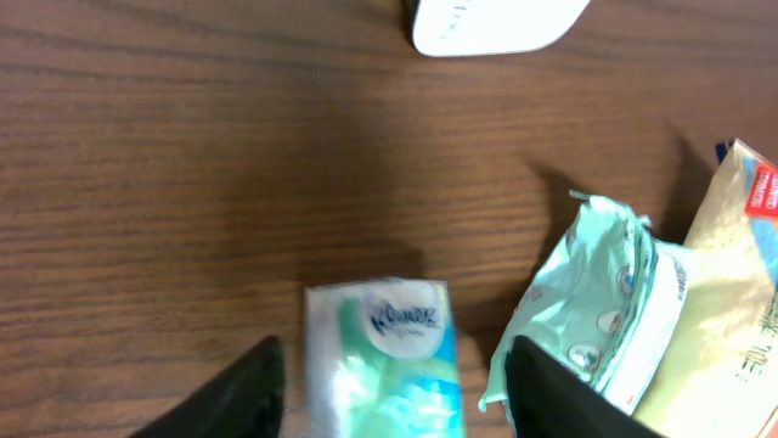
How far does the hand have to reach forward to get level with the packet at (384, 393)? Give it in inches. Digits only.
1.0
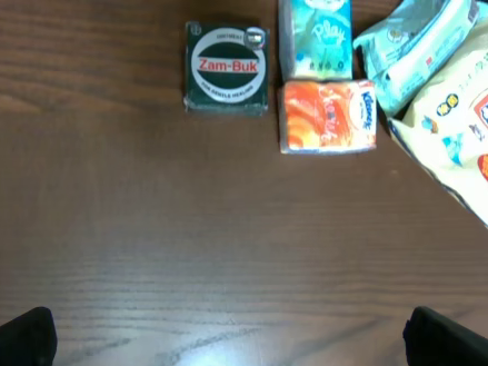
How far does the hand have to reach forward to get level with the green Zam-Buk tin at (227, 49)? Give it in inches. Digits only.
8.7
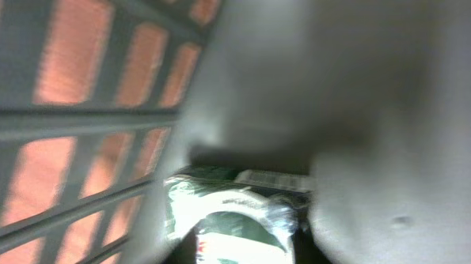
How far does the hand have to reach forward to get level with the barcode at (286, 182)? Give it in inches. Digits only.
0.9
